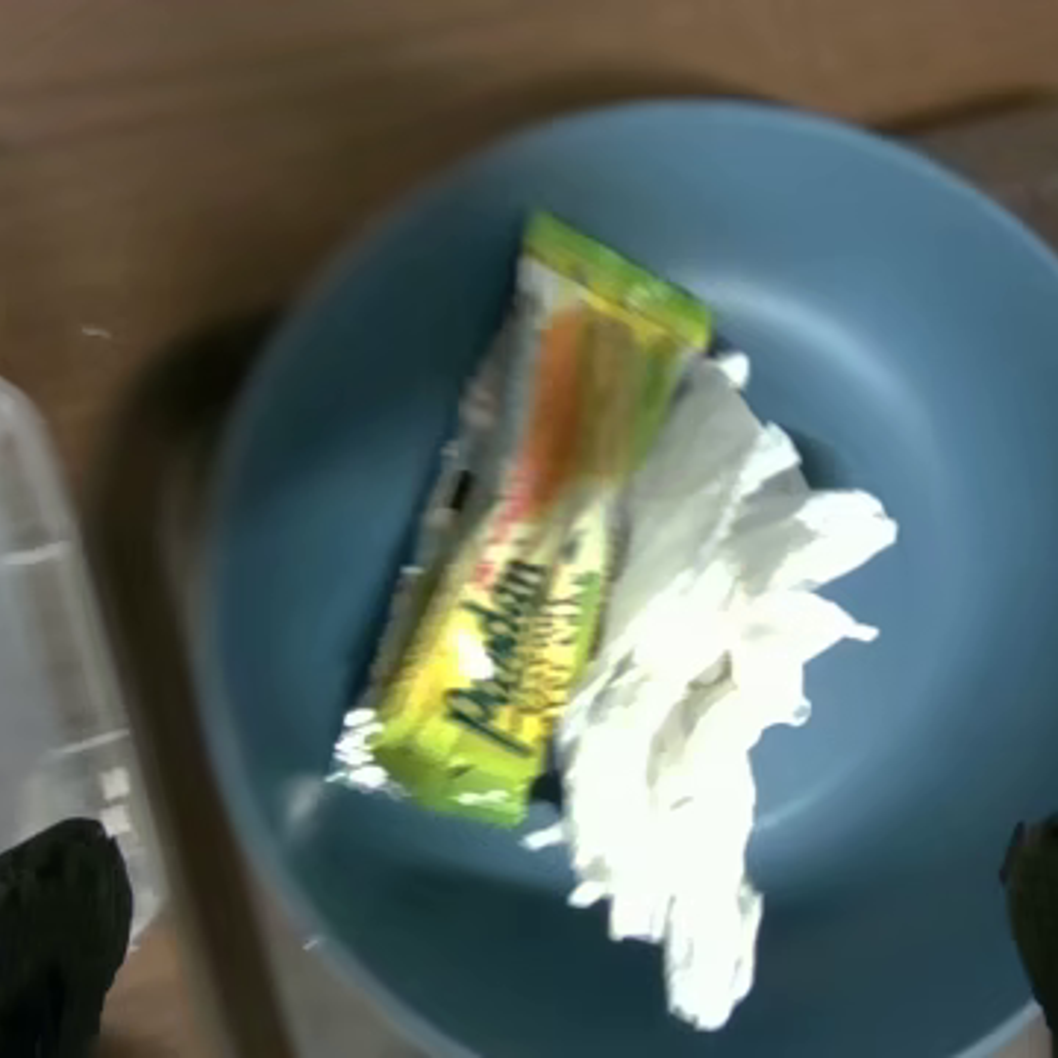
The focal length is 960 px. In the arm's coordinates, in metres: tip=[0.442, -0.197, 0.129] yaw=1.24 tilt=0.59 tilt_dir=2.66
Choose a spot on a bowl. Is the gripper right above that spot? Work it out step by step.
Bowl: at (953, 392)
Where the gripper would land: (504, 756)
Error right in the image ≈ 0.104 m
Error up in the image ≈ 0.082 m
Image right, in the arm's axes = (cos(yaw), sin(yaw)) = (cos(1.24), sin(1.24)) = (0.325, 0.946)
Image up, in the arm's axes = (-sin(yaw), cos(yaw)) = (-0.946, 0.325)
Move = error right × image right + error up × image up = 0.104 × (0.325, 0.946) + 0.082 × (-0.946, 0.325) = (-0.044, 0.125) m
Target = tip + move = (0.442, -0.197) + (-0.044, 0.125) = (0.398, -0.072) m
Distance to move = √((-0.044)² + 0.125²) = 0.133 m
Lined up (within 0.02 m)? 0.133 ≥ 0.02, so no
